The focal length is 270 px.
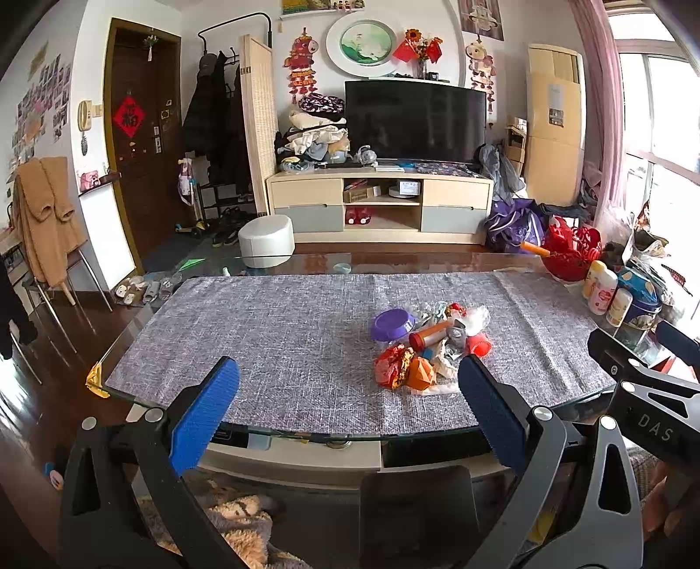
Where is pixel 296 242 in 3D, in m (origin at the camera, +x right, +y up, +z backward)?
(-0.371, 0.266, -1.794)

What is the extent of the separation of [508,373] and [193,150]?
246.3 centimetres

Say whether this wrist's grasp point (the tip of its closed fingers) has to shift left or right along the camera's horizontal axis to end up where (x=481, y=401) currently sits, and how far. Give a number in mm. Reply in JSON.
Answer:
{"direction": "right", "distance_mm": 49}

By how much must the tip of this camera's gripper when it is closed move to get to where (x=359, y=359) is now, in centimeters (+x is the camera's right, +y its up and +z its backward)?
(1.4, -8.7, -28.1)

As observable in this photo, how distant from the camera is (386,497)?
331 millimetres

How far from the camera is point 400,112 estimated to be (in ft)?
5.476

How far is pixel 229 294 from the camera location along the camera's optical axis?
0.579 metres

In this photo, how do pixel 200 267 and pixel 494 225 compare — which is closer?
pixel 200 267

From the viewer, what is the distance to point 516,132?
4.889 ft

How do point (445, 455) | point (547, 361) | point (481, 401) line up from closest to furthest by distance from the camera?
point (481, 401) → point (547, 361) → point (445, 455)

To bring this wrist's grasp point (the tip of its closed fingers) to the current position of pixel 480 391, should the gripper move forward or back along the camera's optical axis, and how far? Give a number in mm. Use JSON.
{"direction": "back", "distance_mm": 44}

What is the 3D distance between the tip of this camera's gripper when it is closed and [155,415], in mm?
94

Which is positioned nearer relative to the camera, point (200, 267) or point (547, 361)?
point (547, 361)

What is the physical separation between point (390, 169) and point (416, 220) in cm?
38.9

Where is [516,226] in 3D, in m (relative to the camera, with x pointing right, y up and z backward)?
(1.094, 0.362, -1.523)

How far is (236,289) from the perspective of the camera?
23.50 inches

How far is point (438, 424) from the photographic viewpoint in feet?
0.983

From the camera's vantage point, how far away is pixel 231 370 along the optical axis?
10.0 cm

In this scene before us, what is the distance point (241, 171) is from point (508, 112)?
224.1 cm

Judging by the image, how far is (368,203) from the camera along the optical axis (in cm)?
168.2

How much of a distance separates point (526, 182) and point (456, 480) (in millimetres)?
2056

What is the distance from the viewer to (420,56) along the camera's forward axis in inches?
57.68

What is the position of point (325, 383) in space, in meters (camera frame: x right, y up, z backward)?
(-0.038, -0.148, -0.371)

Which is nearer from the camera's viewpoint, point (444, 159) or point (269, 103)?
point (269, 103)

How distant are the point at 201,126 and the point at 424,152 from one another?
1.773 metres

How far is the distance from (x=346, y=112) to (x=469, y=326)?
6.022ft

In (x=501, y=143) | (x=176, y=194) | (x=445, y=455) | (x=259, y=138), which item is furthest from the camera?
(x=176, y=194)
